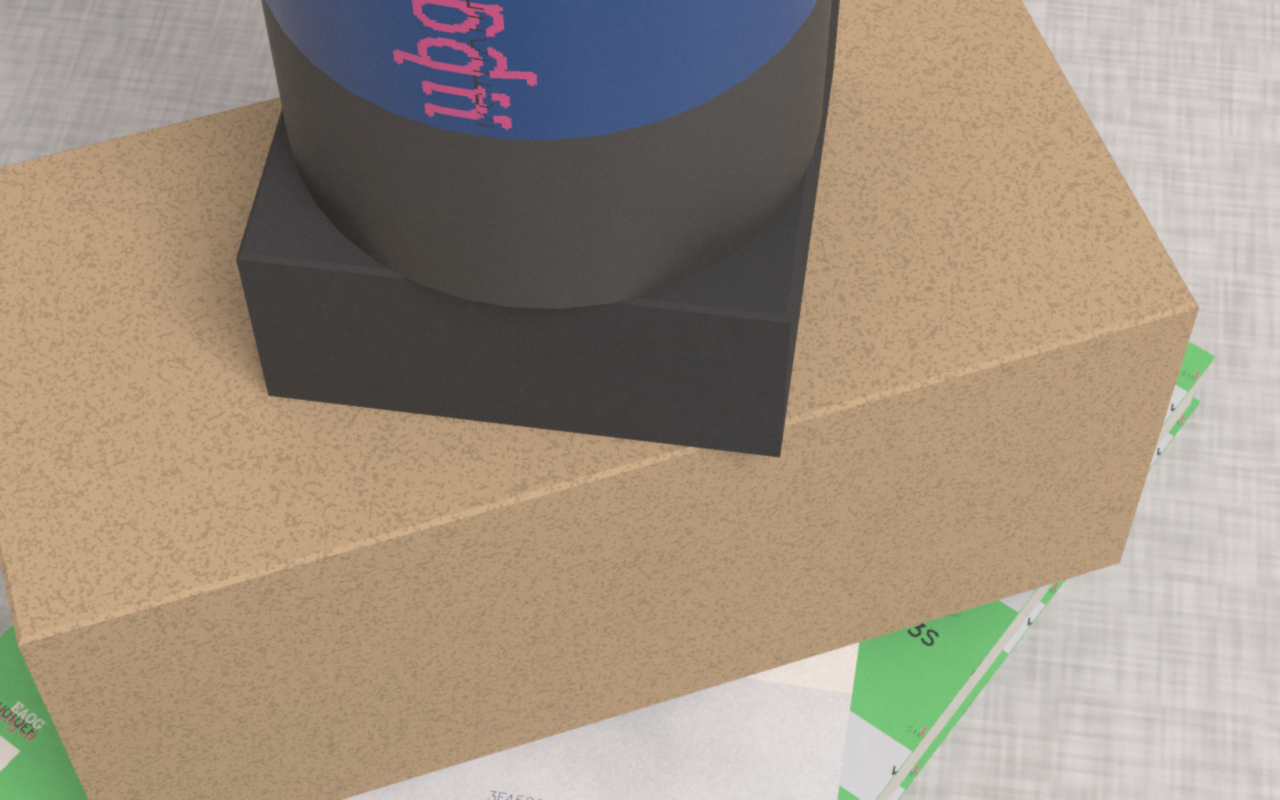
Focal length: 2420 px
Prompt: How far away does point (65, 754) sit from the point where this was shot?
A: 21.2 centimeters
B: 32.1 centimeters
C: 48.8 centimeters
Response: C

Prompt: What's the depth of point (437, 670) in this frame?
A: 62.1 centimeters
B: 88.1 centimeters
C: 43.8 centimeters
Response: C

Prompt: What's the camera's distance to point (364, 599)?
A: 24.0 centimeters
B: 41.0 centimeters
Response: B

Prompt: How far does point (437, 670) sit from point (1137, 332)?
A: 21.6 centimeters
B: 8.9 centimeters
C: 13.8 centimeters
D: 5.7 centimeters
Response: C

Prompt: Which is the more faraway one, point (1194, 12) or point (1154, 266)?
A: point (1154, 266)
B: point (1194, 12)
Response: B

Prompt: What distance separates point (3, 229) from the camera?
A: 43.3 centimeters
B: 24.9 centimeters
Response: A

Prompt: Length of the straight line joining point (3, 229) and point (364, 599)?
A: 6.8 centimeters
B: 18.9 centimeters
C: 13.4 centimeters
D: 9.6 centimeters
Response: D

